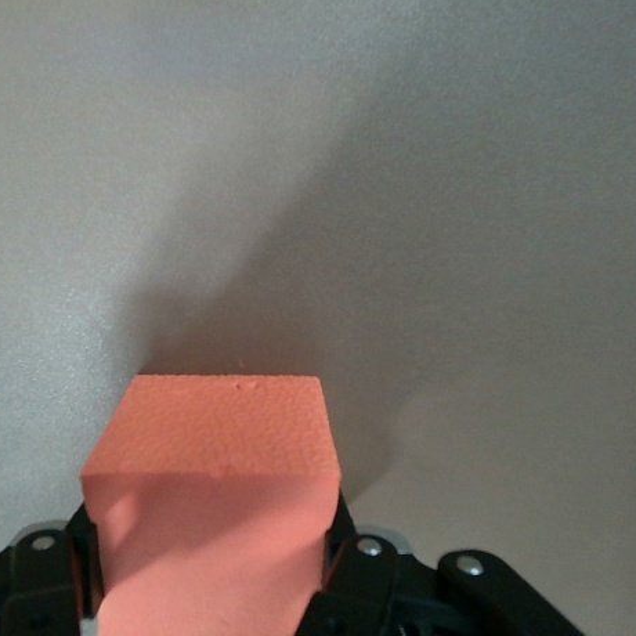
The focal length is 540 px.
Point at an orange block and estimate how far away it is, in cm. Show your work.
Pixel: (210, 476)
Endpoints: (87, 506), (335, 506)
Apparent size = 335 - 87 = 248 px
True size ≈ 5.6 cm
Depth = focal length · true size / apparent size = 540 · 5.6 / 248 = 12.2 cm
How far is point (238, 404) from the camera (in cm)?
15.2
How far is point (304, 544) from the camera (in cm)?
12.3
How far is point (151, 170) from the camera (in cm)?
16.0
